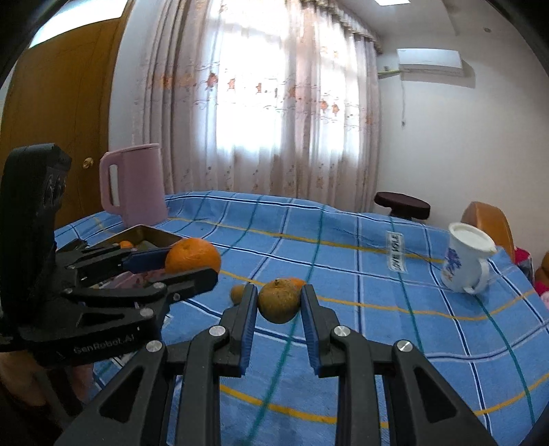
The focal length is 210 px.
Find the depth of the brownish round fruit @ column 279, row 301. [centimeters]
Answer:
11.0 centimeters
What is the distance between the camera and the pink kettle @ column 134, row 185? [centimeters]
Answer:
43.2 centimeters
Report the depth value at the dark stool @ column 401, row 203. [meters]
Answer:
1.702 meters
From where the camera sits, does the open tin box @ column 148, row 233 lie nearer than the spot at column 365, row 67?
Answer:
yes
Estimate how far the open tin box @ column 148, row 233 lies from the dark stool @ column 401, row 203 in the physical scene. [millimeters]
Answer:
1973 millimeters
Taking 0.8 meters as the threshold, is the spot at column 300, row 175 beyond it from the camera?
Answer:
yes
